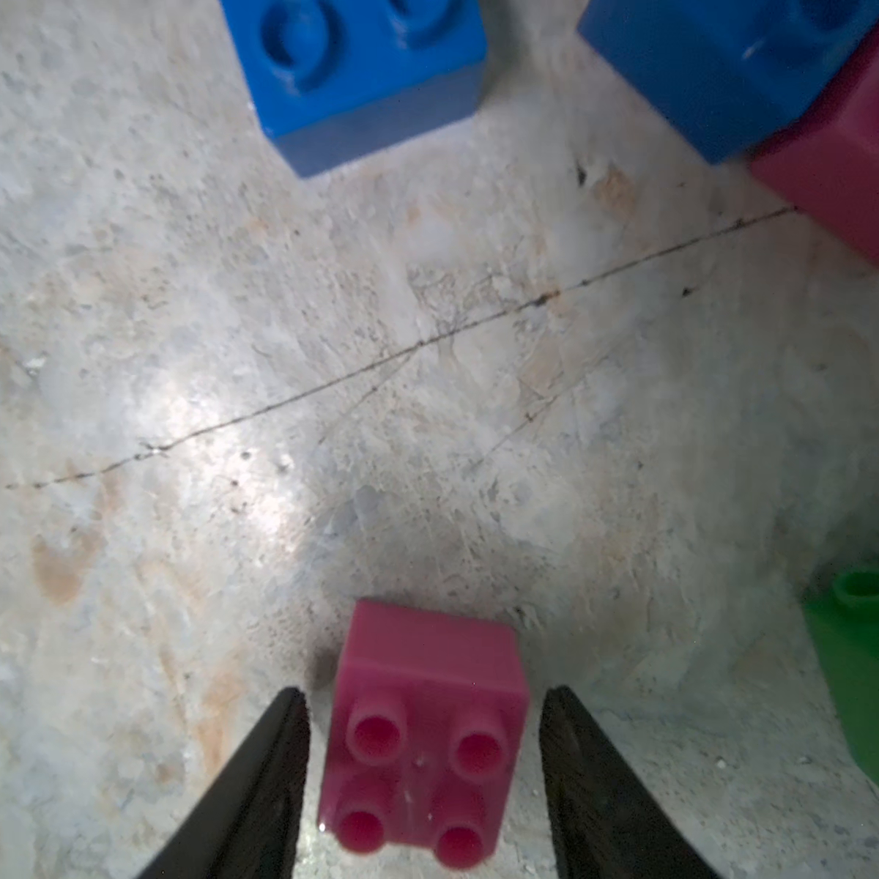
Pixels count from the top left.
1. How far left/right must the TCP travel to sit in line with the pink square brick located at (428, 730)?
To be in line with the pink square brick located at (428, 730), the fingertips should slide 0.002 m to the right.
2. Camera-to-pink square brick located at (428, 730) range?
The camera sees the pink square brick located at (428, 730) at a depth of 0.083 m.
